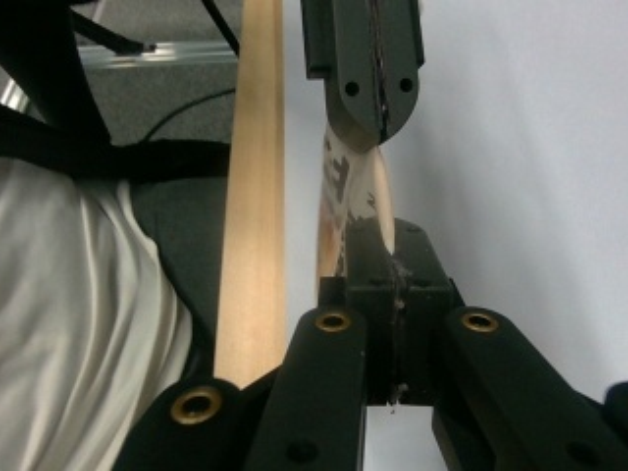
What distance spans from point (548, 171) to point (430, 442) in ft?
0.69

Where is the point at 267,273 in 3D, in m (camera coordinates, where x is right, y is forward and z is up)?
(-0.033, 0.311, -0.028)

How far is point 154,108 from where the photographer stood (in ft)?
4.28

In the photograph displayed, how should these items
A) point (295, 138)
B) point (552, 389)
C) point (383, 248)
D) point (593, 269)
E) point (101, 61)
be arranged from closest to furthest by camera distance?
point (552, 389) < point (383, 248) < point (593, 269) < point (295, 138) < point (101, 61)

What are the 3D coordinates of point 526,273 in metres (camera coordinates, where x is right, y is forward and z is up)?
(0.141, 0.273, -0.025)

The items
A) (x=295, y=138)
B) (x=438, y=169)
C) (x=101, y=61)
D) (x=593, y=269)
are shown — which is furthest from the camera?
(x=101, y=61)

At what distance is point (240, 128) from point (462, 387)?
34.9cm

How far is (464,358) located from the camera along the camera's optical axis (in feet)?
0.22

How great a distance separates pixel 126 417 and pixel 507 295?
0.882ft

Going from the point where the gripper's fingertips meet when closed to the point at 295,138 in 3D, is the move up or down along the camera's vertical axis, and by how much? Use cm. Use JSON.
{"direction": "up", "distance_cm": 8.6}

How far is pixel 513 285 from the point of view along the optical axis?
270 millimetres

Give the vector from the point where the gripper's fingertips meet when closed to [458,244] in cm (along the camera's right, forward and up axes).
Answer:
(8.4, 17.6, 0.2)

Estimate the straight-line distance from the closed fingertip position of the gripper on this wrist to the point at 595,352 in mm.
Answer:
213

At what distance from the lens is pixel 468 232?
0.29 meters

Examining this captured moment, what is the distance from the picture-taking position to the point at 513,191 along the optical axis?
303mm

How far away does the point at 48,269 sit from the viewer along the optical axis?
31.7 cm

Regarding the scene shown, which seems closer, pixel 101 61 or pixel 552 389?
pixel 552 389

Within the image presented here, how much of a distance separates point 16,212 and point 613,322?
41.9 centimetres

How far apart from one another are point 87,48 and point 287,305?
59.53 inches

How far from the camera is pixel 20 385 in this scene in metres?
0.28

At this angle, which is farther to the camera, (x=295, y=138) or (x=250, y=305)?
(x=295, y=138)

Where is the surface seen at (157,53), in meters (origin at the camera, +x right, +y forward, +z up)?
(-0.495, 1.382, 0.579)

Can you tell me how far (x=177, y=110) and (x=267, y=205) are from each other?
3.510 ft

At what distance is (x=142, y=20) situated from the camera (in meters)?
1.48

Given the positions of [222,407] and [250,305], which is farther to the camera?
[250,305]

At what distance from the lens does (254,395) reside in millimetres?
64

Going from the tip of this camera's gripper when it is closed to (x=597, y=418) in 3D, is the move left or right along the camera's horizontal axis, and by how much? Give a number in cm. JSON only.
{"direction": "right", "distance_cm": 2.1}
